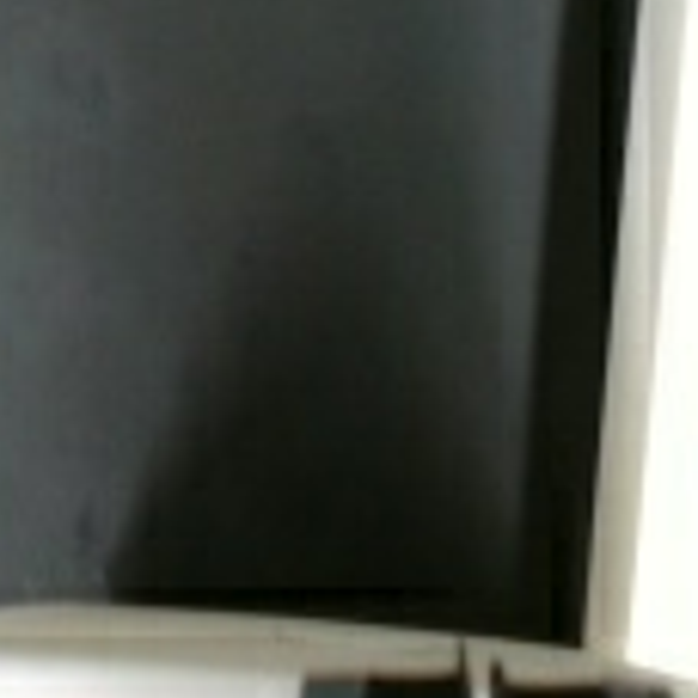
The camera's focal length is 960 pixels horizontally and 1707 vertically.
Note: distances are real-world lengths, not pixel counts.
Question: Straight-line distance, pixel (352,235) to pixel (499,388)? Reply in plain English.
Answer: I get 41 mm.

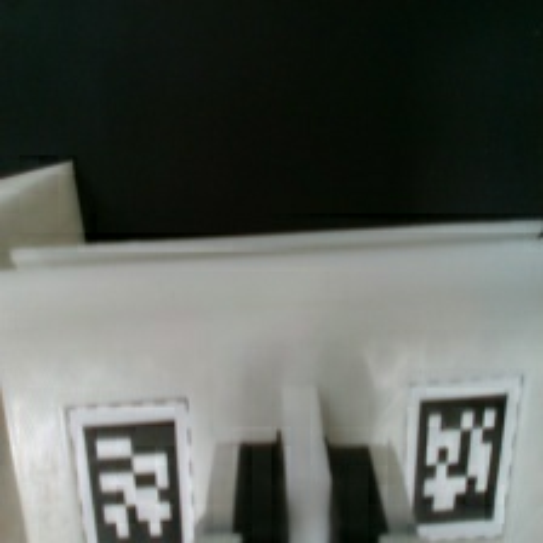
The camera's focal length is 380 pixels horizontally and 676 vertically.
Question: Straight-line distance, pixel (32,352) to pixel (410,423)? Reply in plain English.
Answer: I get 114 mm.

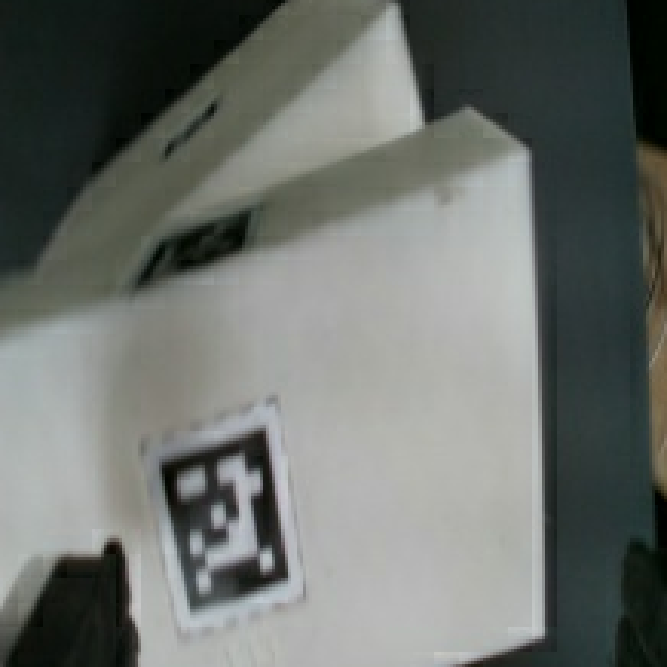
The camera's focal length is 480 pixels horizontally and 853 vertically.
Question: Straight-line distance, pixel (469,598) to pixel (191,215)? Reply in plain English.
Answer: I get 78 mm.

